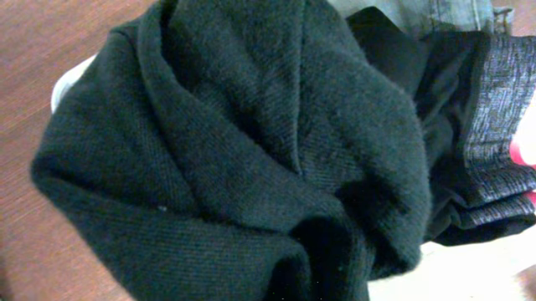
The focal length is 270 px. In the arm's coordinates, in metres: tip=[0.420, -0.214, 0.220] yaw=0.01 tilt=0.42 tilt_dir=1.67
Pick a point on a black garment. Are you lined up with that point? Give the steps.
Black garment: pixel (315, 149)
Spot straight below the gripper: (275, 173)
Gap right in the picture ≈ 0.014 m
Gap up in the picture ≈ 0.035 m
Picture right, in the arm's axes = (cos(yaw), sin(yaw)) = (cos(0.01), sin(0.01)) = (1.000, 0.010)
Picture up, in the arm's axes = (-sin(yaw), cos(yaw)) = (-0.010, 1.000)
Move = gap right × picture right + gap up × picture up = 0.014 × (1.000, 0.010) + 0.035 × (-0.010, 1.000) = (0.014, 0.035) m
Goal = tip + move = (0.420, -0.214) + (0.014, 0.035) = (0.434, -0.179) m
Length of the move = √(0.014² + 0.035²) = 0.038 m
Lined up (within 0.02 m)? 0.038 ≥ 0.02, so no
